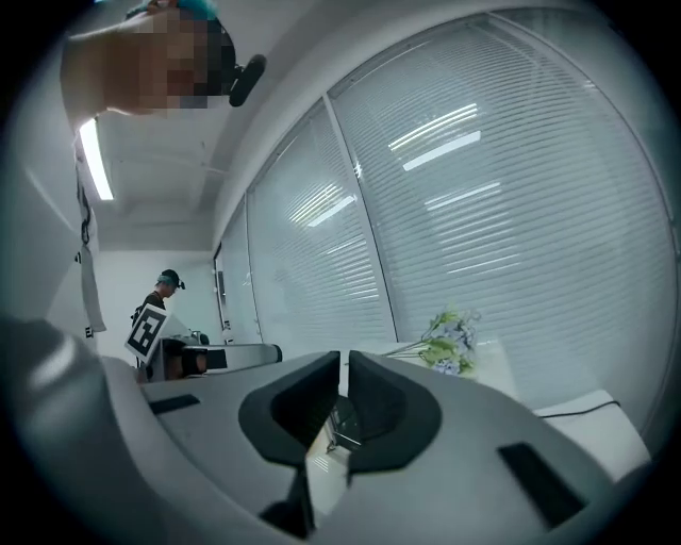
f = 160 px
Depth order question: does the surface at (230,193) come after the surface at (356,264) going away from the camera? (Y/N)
Y

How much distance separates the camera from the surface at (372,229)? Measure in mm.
~547 mm

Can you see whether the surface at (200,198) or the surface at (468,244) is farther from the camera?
the surface at (200,198)

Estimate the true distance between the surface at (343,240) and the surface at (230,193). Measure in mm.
~2040 mm

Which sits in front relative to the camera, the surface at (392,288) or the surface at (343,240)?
the surface at (392,288)

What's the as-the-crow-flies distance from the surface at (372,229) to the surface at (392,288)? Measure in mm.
~216 mm

